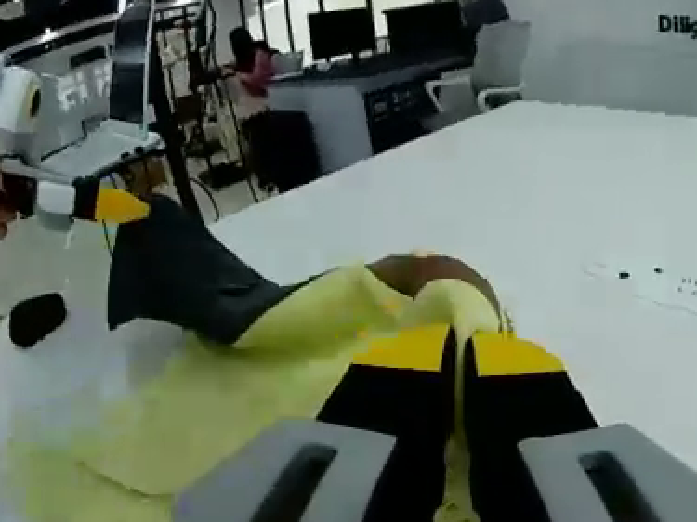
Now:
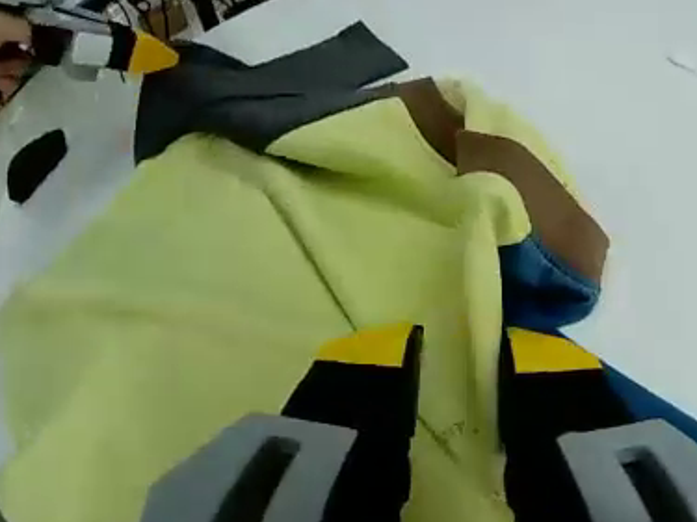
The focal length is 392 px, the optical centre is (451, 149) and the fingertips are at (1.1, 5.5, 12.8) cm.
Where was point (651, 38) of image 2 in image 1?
[574, 246]
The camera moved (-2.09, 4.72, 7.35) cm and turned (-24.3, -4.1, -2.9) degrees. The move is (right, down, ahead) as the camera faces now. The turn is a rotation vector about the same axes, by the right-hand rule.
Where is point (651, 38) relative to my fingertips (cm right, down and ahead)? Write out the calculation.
Same point in image 1: (574, 246)
Lens distortion: too large to triangulate
Depth by eye ~ 27.9 cm
Right of the camera ~ 16.2 cm
Down from the camera ~ -9.0 cm
From the fingertips = (right, down, depth) - fingertips = (16.2, -9.0, 27.9) - (1.1, 5.5, 12.8) = (15.1, -14.5, 15.1) cm
Between the fingers? no
